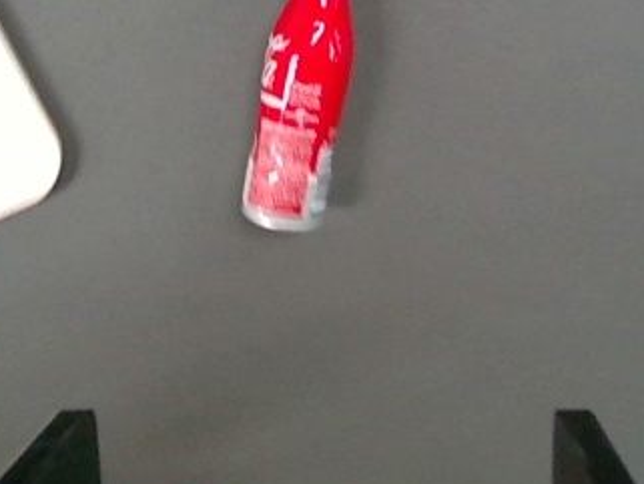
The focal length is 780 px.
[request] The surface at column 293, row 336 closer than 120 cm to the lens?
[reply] Yep.
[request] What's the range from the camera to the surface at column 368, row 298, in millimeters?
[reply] 531 mm.
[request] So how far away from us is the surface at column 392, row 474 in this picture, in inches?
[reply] 22.7 in.
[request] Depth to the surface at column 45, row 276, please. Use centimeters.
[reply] 53.5 cm.
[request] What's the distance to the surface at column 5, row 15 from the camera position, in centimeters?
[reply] 47.8 cm.
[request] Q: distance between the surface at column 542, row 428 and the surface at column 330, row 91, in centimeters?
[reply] 29.1 cm.
